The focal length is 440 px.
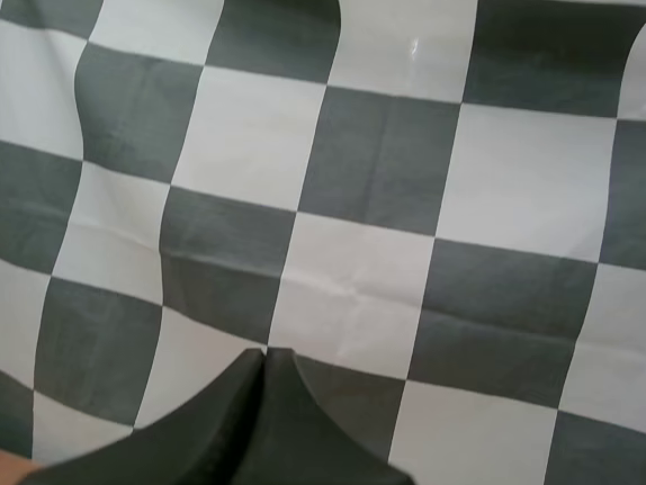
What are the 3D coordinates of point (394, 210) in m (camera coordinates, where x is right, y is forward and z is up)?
(0.078, 0.477, 0.034)

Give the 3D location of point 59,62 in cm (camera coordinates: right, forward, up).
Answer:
(-34.0, 55.5, 23.2)

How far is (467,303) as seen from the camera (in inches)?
17.79

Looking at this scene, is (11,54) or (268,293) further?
(11,54)

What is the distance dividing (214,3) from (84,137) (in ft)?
0.77

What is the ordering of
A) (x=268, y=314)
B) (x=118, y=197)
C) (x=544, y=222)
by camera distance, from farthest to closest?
(x=118, y=197) → (x=268, y=314) → (x=544, y=222)

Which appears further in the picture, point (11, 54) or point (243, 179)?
point (11, 54)

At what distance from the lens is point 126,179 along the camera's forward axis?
53.5cm

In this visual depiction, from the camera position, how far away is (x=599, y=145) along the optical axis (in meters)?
0.44

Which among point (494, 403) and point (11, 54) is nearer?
point (494, 403)

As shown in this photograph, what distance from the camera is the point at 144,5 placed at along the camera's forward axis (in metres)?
0.55

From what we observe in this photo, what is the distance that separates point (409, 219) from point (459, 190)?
62 millimetres

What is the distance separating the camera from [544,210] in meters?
0.45

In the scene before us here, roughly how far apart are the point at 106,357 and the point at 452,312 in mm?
428

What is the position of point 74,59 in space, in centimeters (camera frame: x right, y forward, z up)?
(-31.7, 55.1, 23.4)

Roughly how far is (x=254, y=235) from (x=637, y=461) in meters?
0.46

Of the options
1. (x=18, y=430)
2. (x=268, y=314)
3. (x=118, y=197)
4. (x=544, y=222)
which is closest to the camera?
(x=544, y=222)

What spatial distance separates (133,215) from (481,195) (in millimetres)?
407

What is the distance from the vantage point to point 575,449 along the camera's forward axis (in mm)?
442

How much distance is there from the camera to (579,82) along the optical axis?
45.6 cm

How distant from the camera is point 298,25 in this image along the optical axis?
0.52 metres

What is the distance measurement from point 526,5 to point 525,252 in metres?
0.27

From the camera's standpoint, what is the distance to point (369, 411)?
0.48 metres
